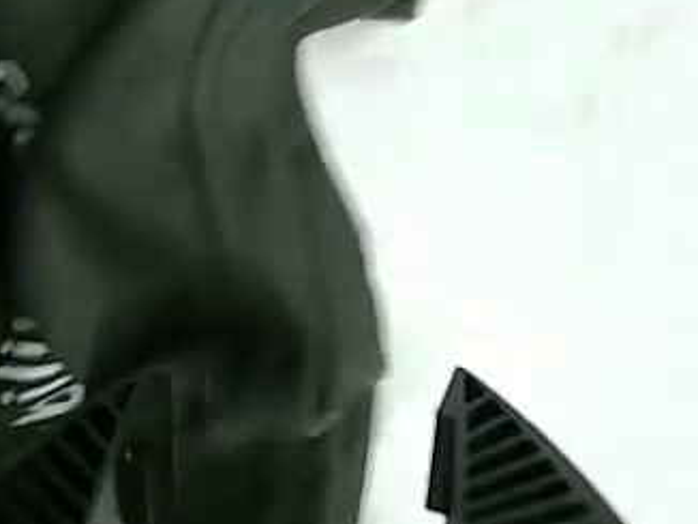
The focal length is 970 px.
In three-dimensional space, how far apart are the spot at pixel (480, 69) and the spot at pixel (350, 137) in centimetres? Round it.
about 3cm
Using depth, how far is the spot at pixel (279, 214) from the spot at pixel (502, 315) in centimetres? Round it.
about 7cm
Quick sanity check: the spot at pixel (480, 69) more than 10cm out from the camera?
yep
